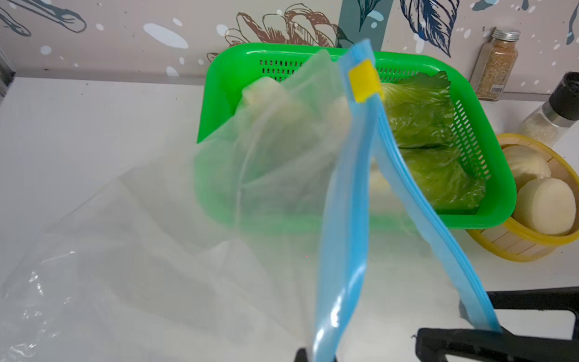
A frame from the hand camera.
Tell me how far into the scene the surface at (573, 129) sits, measured from the camera. (in cm) A rough figure will do. Leave out the unit.
Answer:
56
The surface at (260, 63) — depth? (in cm) A rough figure will do. Leave out the unit.
Answer:
45
In the actual world, the surface at (189, 113) is how far from the surface at (573, 129)? (in cm) A rough figure will do. Leave out the unit.
Answer:
70
